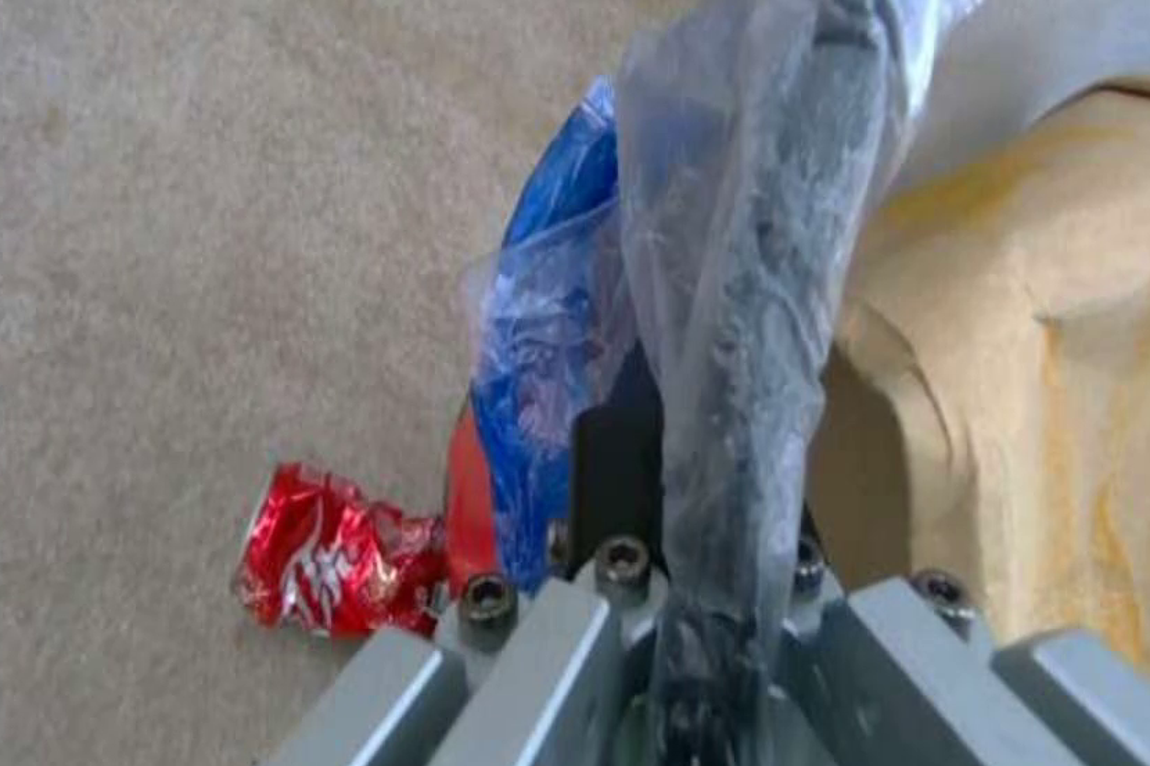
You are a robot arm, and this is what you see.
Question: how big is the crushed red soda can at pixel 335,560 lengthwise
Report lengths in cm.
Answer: 9.3 centimetres

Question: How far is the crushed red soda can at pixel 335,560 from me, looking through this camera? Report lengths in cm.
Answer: 33.9 centimetres

